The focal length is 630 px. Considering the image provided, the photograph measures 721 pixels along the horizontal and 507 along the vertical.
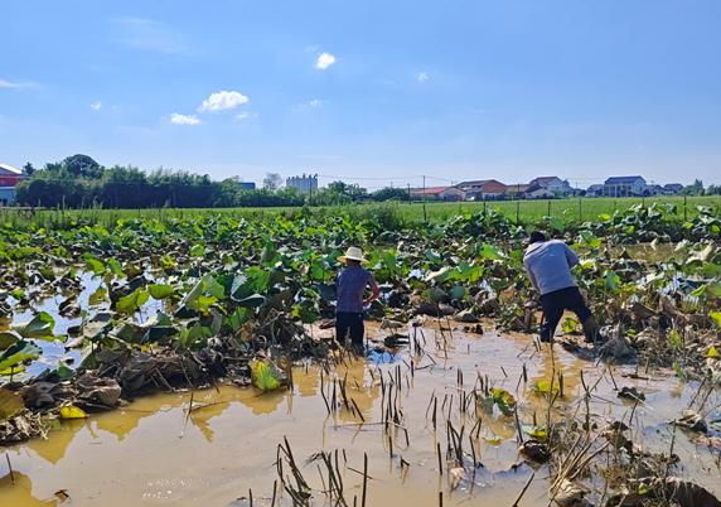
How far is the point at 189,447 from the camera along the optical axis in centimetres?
404

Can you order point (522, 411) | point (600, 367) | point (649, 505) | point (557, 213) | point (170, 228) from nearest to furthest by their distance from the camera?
point (649, 505)
point (522, 411)
point (600, 367)
point (170, 228)
point (557, 213)

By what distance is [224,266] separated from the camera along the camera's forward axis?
9691 mm

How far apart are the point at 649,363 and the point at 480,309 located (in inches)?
105

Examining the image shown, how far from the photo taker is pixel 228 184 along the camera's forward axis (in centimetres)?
4933

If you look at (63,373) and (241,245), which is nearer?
(63,373)

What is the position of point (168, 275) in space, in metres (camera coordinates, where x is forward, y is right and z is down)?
(11.48, -3.51, 0.40)

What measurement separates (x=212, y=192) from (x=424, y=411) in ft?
145

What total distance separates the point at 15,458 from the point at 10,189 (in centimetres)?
6148

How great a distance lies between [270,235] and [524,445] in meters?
12.6

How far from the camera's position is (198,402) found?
4909 mm

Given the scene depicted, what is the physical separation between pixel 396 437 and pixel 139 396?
7.15ft

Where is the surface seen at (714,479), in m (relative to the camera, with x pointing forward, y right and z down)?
(3.36, 1.89, 1.21)

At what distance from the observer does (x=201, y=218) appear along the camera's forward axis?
21.9 meters

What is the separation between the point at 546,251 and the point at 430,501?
12.5ft

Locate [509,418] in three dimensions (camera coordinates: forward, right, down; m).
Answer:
(4.37, 1.04, 1.14)

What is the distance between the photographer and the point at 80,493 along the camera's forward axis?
339 cm

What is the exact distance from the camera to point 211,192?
46987 mm

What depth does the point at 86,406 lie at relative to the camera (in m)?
4.64

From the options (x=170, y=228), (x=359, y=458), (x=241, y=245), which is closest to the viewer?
(x=359, y=458)

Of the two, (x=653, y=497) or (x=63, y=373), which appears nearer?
(x=653, y=497)

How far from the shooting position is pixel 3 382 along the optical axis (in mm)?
4805

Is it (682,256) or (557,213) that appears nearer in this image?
(682,256)
